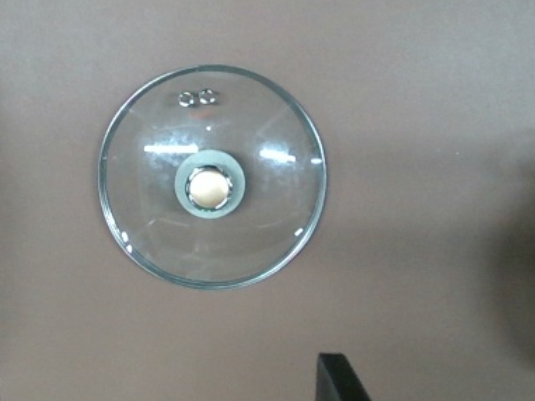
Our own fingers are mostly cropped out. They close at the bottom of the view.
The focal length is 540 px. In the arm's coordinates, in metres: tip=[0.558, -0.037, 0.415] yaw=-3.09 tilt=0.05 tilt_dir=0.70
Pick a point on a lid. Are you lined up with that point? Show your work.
Lid: at (213, 177)
Spot straight below the gripper: (197, 196)
Offset right in the image ≈ 0.015 m
Offset up in the image ≈ 0.019 m
Image right, in the arm's axes = (cos(yaw), sin(yaw)) = (cos(-3.09), sin(-3.09)) = (-0.999, -0.052)
Image up, in the arm's axes = (-sin(yaw), cos(yaw)) = (0.052, -0.999)
Move = offset right × image right + offset up × image up = 0.015 × (-0.999, -0.052) + 0.019 × (0.052, -0.999) = (-0.014, -0.020) m
Target = tip + move = (0.558, -0.037) + (-0.014, -0.020) = (0.544, -0.057) m
Distance to move = √((-0.014)² + (-0.020)²) = 0.024 m
Lined up (within 0.02 m)? 0.024 ≥ 0.02, so no
